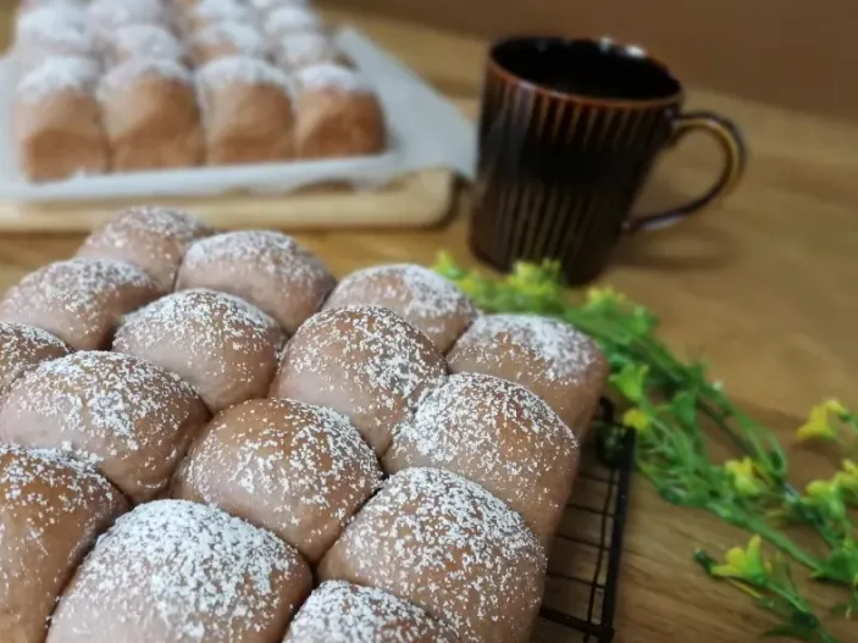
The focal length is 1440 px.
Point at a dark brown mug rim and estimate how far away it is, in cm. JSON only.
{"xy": [576, 96], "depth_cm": 55.6}
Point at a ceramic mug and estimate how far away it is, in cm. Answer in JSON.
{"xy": [579, 151], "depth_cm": 57.1}
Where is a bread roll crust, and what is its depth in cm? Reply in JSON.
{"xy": [169, 637], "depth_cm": 38.2}
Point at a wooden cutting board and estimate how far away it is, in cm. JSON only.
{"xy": [238, 209], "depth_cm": 63.5}
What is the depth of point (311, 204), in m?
0.64
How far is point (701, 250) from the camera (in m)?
0.65
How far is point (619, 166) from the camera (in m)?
0.57
